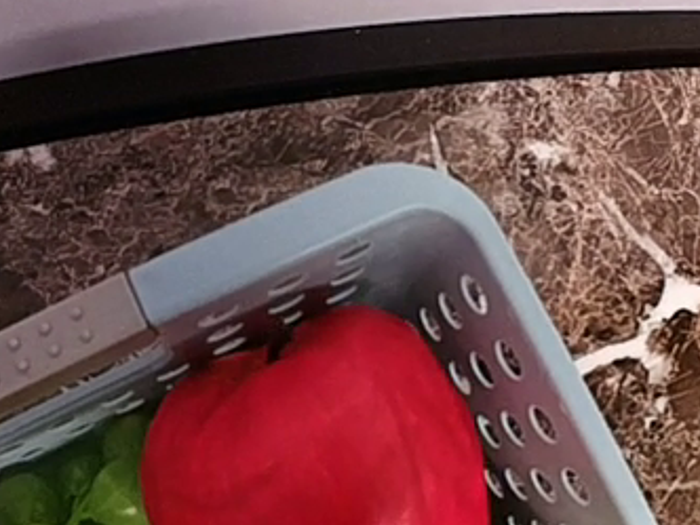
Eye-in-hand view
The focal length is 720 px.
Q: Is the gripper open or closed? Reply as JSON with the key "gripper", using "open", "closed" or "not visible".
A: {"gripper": "not visible"}
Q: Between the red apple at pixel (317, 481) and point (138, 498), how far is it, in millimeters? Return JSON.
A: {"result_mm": 58}
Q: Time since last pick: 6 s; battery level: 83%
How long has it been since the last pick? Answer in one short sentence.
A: It has been 6 seconds since the last pick.
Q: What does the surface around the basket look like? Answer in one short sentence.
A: It has a brown marble-like pattern with pale veins.
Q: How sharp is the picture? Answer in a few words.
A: Slightly soft and grainy.
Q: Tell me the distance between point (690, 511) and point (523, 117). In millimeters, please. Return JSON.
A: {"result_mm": 143}
